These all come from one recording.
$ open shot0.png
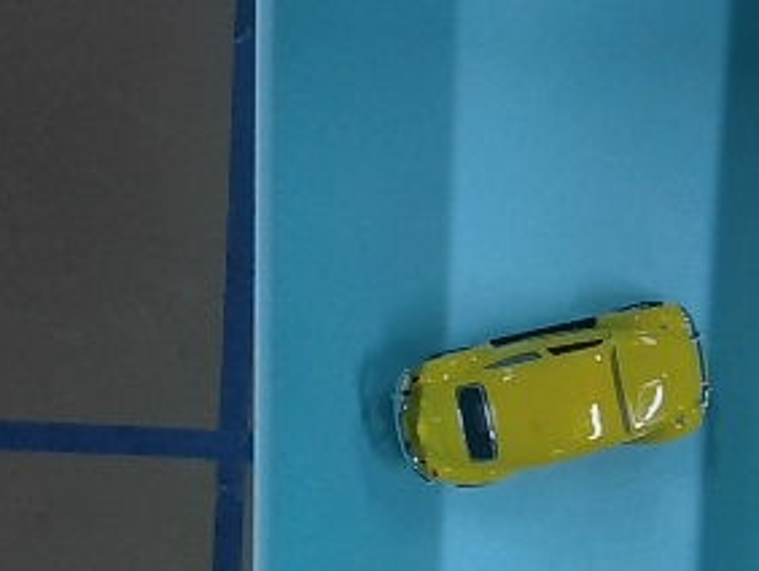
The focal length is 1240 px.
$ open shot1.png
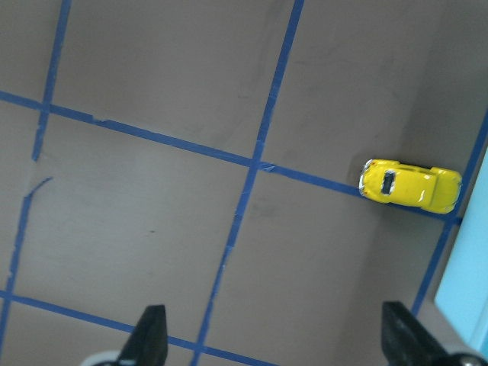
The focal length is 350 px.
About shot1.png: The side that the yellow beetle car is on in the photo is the right.
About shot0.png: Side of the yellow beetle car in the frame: right.
